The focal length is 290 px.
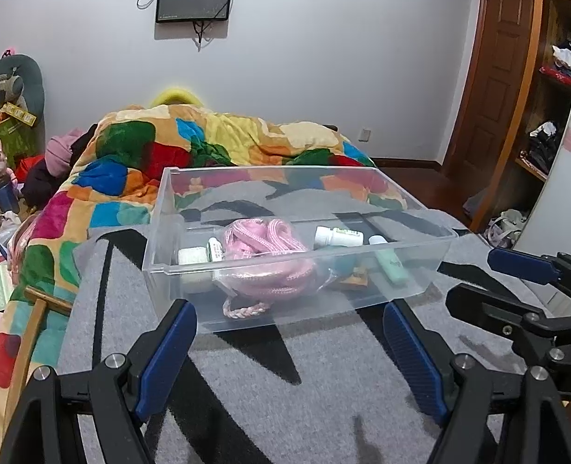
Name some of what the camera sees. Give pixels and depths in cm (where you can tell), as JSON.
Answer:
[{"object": "white tape roll", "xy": [193, 257]}, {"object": "clear plastic bin", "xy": [178, 295]}, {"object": "mint green bottle", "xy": [390, 264], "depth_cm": 21.7}, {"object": "colourful quilt", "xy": [178, 147], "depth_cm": 68.0}, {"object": "white bottle", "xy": [337, 236], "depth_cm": 28.3}, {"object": "bag", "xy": [267, 244], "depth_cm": 25.4}]

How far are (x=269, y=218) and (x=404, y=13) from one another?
2041mm

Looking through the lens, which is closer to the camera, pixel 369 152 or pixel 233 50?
pixel 233 50

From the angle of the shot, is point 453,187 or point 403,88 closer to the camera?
point 403,88

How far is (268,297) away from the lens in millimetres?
196

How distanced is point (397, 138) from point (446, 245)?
84.45 inches

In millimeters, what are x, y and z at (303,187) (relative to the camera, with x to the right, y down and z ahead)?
(21, -52, 331)

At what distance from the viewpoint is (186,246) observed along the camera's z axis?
290mm

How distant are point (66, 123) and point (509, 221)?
265.5cm

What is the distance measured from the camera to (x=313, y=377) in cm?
18.3

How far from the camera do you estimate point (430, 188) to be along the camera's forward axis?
198.5cm

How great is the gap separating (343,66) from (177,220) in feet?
5.79

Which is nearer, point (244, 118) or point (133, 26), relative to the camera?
point (244, 118)

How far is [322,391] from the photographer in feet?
0.57

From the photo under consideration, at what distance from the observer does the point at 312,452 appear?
136 mm

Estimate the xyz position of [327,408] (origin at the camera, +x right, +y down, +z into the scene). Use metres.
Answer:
(0.027, 0.118, 0.162)

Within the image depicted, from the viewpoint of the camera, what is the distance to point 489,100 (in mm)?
1598

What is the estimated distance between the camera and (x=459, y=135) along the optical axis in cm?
198.3
